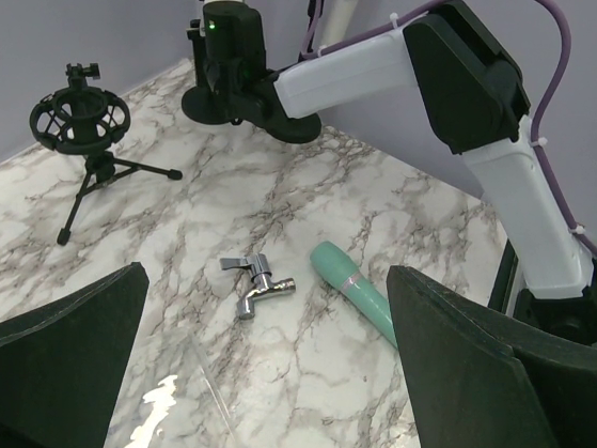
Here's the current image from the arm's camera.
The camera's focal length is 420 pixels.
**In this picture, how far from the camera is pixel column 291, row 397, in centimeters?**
about 46.5 cm

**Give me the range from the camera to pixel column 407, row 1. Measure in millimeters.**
about 652 mm

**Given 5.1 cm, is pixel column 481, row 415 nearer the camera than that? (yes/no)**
no

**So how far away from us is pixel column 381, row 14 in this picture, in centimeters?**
about 68.2 cm

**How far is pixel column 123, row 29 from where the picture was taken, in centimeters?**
about 70.8 cm

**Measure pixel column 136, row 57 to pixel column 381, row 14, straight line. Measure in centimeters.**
about 44.5 cm

